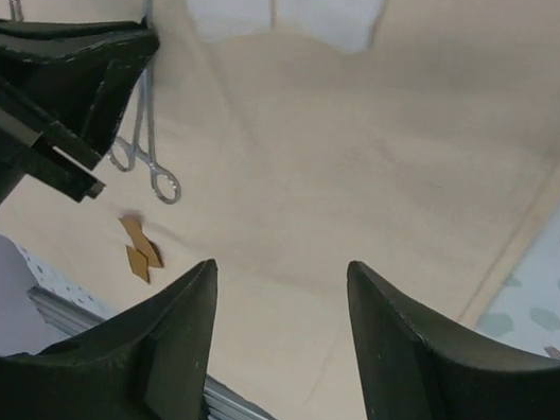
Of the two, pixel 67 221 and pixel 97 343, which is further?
pixel 67 221

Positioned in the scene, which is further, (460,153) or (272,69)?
(272,69)

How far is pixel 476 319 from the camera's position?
22.8 cm

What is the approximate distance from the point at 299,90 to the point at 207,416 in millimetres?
486

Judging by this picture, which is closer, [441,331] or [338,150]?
[441,331]

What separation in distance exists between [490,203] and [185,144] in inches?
7.49

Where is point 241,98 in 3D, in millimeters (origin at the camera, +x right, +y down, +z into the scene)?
(-22, -62, 235)

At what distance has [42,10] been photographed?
0.291 metres

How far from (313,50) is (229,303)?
23.4 cm

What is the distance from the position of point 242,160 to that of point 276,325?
147mm

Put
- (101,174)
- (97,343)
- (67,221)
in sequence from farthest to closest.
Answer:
(67,221) > (101,174) > (97,343)

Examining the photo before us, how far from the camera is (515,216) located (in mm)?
184

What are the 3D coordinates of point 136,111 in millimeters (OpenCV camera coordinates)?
(-101, -69, 294)

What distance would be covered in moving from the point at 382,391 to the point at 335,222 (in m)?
0.152

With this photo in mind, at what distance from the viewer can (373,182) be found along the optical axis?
216 millimetres

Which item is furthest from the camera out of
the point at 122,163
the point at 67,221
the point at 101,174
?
the point at 67,221

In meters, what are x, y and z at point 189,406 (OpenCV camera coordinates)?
(-0.023, 0.051, 0.106)

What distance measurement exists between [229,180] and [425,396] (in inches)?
8.81

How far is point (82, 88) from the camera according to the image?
21.1cm

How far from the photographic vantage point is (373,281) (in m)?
0.118

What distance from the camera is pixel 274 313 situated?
12.99 inches

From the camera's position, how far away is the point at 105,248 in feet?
1.441

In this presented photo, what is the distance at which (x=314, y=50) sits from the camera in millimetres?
195
